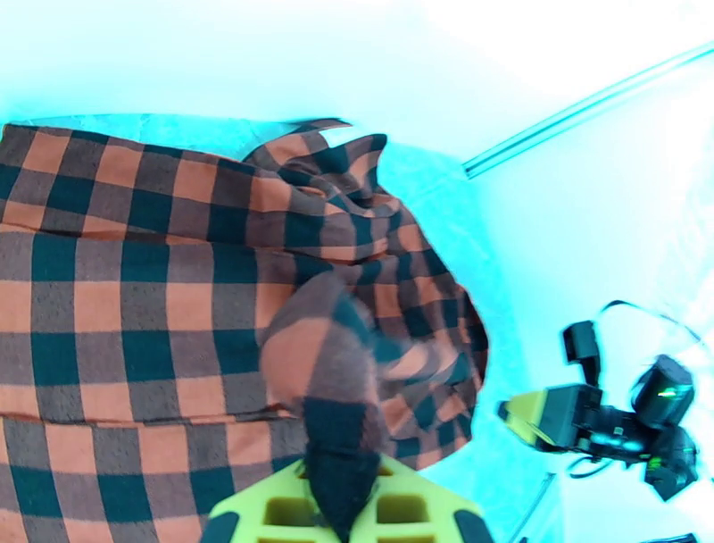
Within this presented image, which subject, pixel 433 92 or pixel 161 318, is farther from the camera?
pixel 433 92

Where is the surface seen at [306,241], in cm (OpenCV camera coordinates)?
(-4.1, -3.8, 37.0)

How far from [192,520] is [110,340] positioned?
0.156 meters

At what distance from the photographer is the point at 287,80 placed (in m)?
0.345

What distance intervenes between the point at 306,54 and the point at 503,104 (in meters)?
0.360

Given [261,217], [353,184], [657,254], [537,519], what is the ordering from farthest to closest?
[537,519] → [657,254] → [353,184] → [261,217]

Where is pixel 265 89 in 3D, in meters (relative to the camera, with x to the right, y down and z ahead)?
(-0.087, -0.199, 0.349)

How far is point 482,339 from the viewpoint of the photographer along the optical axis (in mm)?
517

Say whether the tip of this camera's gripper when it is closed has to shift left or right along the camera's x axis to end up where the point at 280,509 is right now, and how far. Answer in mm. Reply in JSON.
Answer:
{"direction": "left", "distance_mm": 17}

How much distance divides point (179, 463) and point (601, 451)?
398 millimetres

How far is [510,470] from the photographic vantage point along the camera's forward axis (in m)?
0.536

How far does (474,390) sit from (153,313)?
0.405m

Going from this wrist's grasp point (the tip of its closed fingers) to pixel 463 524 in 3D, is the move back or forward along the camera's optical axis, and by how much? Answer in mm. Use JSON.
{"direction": "back", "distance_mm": 35}

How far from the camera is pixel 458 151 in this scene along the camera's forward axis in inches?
26.68

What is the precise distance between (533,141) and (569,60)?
9.65 inches

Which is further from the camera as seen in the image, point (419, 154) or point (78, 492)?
point (419, 154)

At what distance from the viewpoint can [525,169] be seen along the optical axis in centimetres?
67.7

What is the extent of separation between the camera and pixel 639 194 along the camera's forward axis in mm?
513

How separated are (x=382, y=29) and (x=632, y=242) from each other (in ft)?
1.898

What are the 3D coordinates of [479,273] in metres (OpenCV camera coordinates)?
(0.227, -0.011, 0.623)

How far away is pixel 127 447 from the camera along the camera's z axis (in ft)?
0.730

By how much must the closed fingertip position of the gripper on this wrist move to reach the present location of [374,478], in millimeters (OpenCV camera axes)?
(3, -4, -15)

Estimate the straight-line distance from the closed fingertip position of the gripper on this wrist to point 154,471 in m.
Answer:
0.227

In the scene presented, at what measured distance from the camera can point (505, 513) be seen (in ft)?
1.649

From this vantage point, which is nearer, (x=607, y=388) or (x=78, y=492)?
(x=78, y=492)

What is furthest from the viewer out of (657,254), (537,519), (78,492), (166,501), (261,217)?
(537,519)

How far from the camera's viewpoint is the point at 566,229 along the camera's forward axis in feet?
2.092
